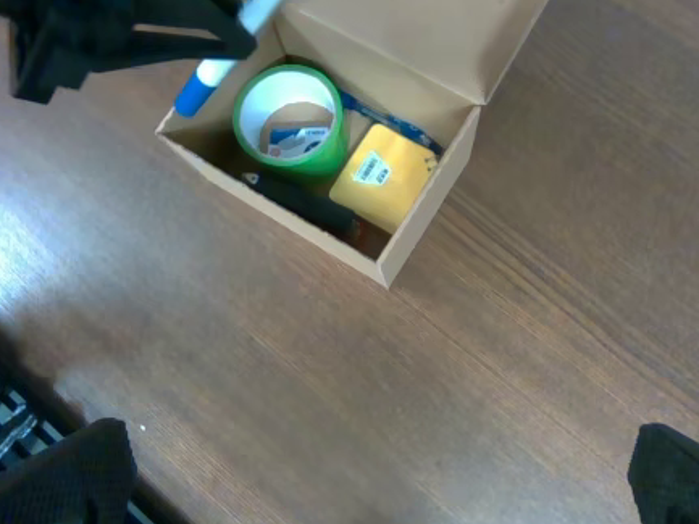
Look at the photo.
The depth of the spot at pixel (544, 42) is 0.466 m.
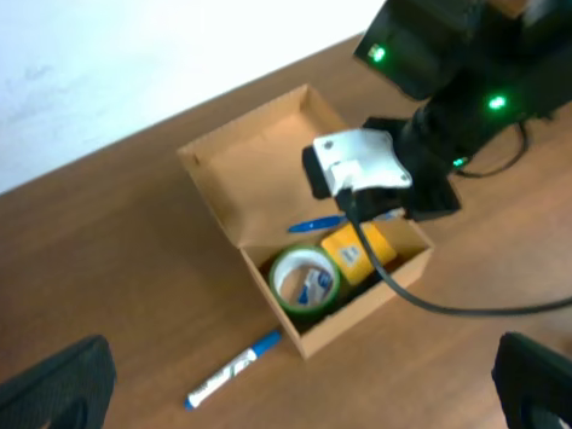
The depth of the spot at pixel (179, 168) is 0.688 m.
